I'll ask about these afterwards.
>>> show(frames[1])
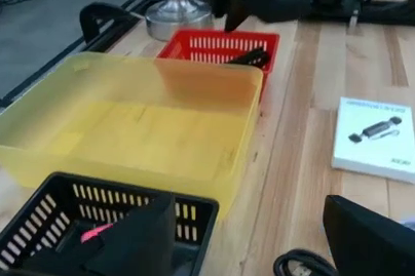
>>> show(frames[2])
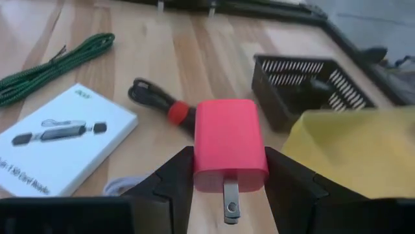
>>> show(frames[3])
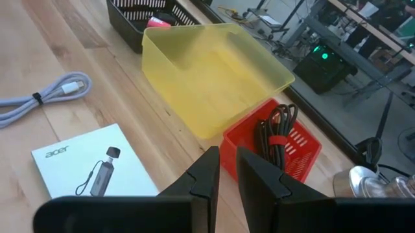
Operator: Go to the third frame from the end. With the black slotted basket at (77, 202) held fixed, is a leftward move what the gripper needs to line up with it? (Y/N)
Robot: Y
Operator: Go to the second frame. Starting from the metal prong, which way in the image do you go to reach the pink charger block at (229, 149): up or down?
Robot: up
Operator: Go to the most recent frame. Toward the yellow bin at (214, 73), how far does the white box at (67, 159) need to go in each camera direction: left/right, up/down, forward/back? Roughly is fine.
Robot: right 151 millimeters / up 132 millimeters / forward 230 millimeters
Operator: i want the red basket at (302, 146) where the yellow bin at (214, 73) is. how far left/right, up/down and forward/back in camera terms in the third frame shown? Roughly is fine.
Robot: left 146 millimeters / up 140 millimeters / forward 84 millimeters
